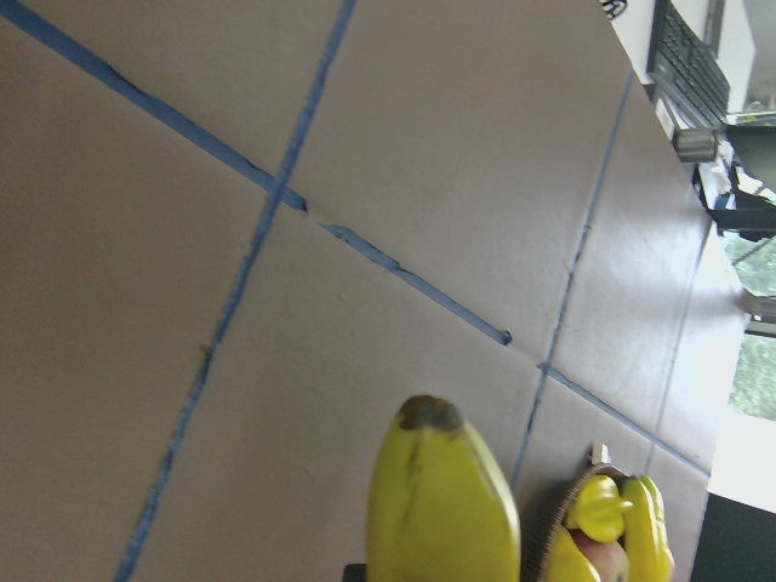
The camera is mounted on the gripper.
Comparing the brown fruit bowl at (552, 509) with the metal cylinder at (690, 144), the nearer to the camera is the brown fruit bowl.
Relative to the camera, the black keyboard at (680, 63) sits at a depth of 1061 mm.
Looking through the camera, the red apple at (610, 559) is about 628 mm away.
